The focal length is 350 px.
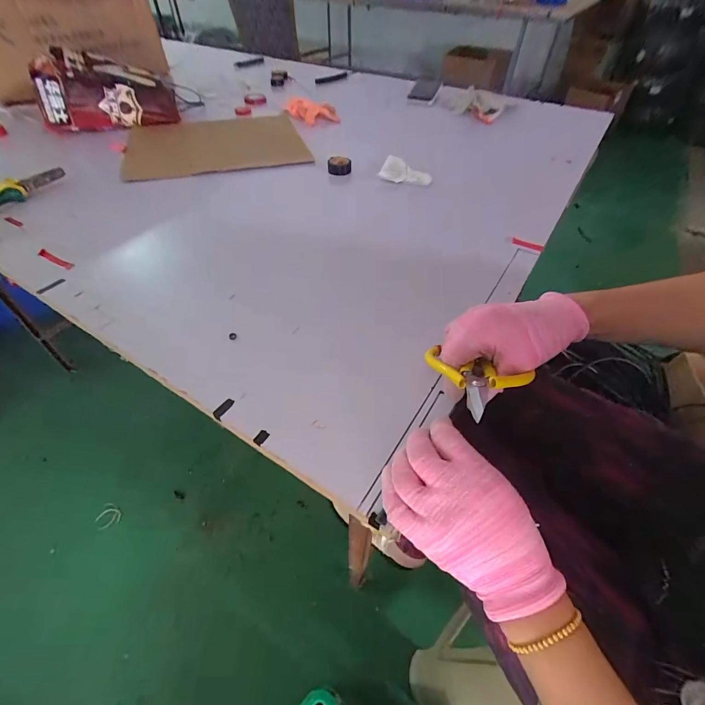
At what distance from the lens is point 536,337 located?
0.999ft

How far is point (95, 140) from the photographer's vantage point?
2.754ft

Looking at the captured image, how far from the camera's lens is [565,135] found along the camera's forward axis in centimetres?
118.2

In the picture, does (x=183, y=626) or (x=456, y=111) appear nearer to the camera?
(x=183, y=626)

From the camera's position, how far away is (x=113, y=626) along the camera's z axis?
781mm

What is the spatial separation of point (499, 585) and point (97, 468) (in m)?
1.117

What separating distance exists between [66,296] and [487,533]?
1.652 feet

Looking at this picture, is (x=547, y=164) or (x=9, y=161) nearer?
(x=9, y=161)

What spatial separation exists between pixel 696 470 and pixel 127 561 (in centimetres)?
109.1

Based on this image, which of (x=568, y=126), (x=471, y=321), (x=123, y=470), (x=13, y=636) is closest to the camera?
(x=471, y=321)

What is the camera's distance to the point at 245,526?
3.073 ft

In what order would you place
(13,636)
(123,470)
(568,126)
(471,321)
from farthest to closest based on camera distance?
1. (568,126)
2. (123,470)
3. (13,636)
4. (471,321)

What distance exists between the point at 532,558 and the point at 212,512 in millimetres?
889

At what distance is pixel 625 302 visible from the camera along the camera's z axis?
1.005 feet

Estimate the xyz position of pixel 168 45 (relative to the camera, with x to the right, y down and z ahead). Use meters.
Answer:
(-0.805, -1.344, 1.552)

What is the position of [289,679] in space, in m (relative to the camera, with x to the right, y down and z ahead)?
(-0.142, 0.737, 0.799)

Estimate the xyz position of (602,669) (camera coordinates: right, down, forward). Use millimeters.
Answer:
(157, 199, 223)

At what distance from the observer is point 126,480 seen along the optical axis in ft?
3.184

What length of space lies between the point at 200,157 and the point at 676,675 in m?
1.174

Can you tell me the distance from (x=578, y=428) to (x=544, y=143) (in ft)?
3.831

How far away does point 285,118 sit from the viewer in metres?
0.929

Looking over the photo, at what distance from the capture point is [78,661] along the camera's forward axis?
733 millimetres

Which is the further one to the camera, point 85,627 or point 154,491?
point 154,491
